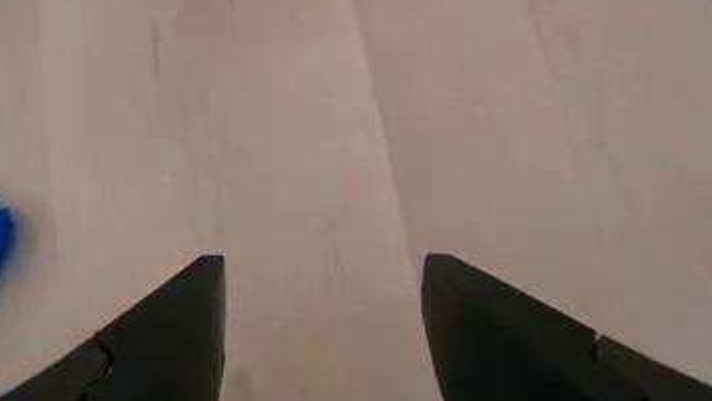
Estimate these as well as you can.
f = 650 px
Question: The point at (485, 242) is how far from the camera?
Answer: 17.0 cm

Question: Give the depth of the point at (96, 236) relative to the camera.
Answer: 17.1 cm

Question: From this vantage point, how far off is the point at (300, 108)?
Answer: 17.7 cm

